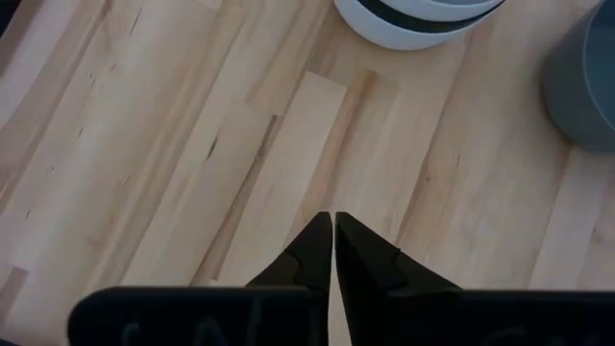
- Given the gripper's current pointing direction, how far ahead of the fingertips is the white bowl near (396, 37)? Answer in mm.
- 179 mm
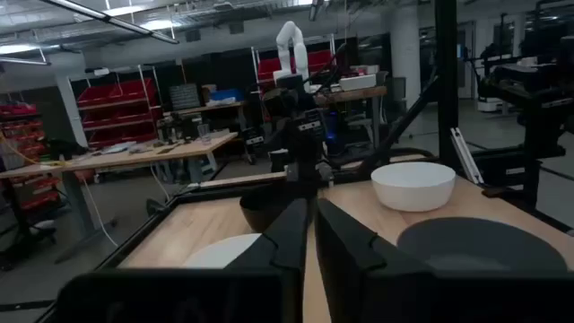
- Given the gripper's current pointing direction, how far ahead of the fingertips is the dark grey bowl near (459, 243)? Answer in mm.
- 237 mm
